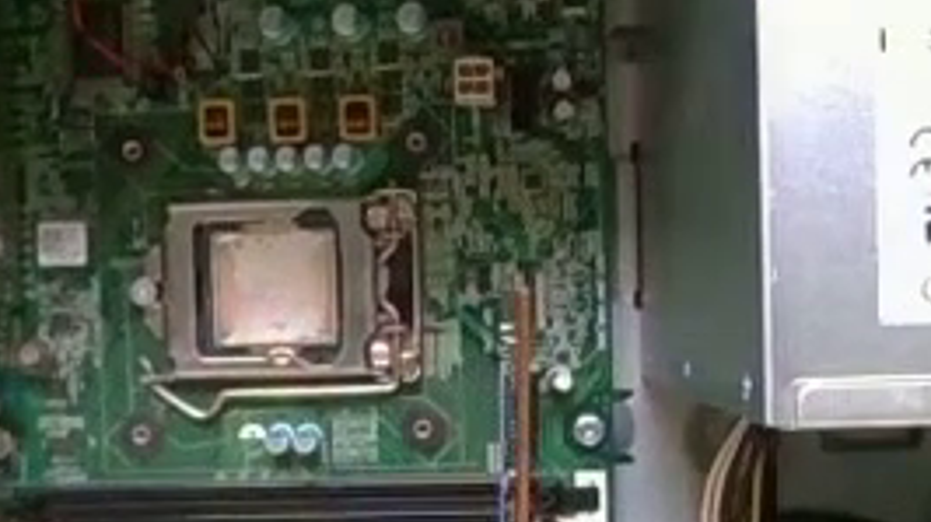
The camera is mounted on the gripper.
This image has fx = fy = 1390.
Question: Is the motherboard at pixel (141, 204) closer to the image's right edge than to its left edge?
Options: yes | no
Answer: no

Question: Is the motherboard at pixel (141, 204) closer to the image's left edge than to its right edge?
Options: no | yes
Answer: yes

